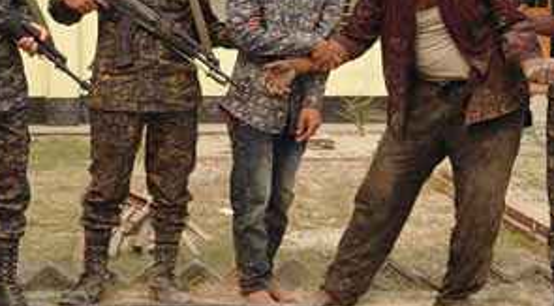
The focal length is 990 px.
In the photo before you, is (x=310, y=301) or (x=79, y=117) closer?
(x=310, y=301)

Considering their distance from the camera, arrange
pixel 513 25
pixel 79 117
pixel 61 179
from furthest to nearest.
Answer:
pixel 79 117
pixel 61 179
pixel 513 25

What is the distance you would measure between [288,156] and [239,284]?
0.70 meters

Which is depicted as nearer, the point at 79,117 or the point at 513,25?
the point at 513,25

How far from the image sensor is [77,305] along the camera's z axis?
4.53 metres

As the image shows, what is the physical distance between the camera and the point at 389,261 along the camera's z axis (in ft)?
17.2

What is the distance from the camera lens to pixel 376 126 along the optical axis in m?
14.6

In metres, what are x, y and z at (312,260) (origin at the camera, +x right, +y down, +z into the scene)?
(0.21, 0.64, 5.99)

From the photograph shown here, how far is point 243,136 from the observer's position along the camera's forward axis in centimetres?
459

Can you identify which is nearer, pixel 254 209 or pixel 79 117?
pixel 254 209

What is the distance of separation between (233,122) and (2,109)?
110 cm

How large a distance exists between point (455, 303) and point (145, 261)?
2.01m

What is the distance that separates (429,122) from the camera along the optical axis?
453 centimetres

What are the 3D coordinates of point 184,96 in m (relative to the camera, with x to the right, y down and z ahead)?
(-0.43, -0.26, 4.58)

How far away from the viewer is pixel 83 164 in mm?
10041

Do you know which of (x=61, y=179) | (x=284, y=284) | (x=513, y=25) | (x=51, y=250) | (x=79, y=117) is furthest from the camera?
(x=79, y=117)

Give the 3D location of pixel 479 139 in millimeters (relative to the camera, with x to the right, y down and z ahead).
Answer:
(883, -57, 4472)

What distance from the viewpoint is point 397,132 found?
4580mm

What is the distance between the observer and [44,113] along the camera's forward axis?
45.8 feet

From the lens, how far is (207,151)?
11.4 metres

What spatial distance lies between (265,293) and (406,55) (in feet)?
4.28

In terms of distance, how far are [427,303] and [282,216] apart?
2.66 feet

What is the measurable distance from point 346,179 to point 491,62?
5.00 meters
